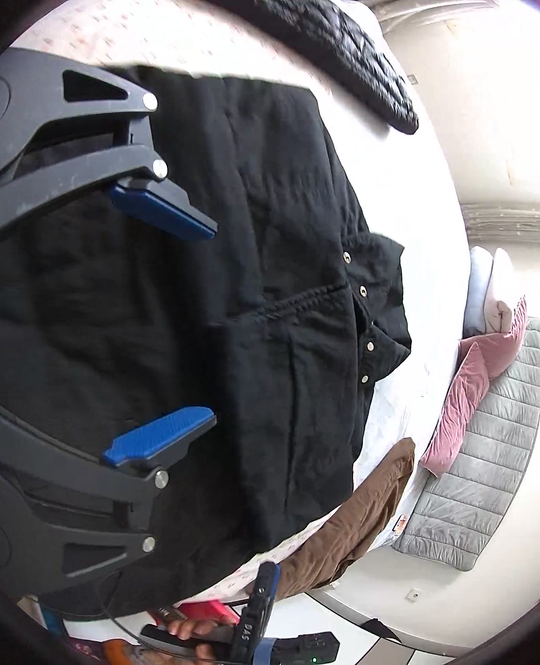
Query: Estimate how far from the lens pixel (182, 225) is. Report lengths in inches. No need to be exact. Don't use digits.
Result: four inches
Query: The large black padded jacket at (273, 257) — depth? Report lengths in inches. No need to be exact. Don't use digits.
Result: eight inches
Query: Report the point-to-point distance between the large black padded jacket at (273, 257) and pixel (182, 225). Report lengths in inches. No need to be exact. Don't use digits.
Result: five inches
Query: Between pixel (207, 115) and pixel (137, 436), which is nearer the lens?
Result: pixel (137, 436)
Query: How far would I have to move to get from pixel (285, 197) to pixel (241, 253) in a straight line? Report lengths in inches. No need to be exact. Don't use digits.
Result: three inches
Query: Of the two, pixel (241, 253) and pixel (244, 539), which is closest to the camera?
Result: pixel (241, 253)
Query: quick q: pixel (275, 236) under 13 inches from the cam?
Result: yep
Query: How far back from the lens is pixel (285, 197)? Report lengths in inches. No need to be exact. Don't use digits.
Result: eight inches
